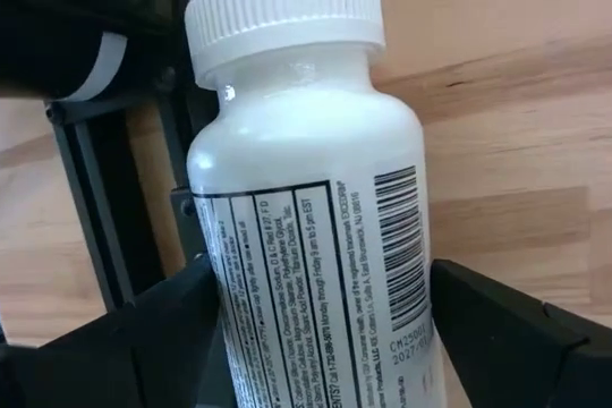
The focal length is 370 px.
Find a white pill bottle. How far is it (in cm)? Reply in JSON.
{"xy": [306, 215], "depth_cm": 7.7}
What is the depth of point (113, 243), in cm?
15.2
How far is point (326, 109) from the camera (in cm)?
7.7
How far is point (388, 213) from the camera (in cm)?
8.1
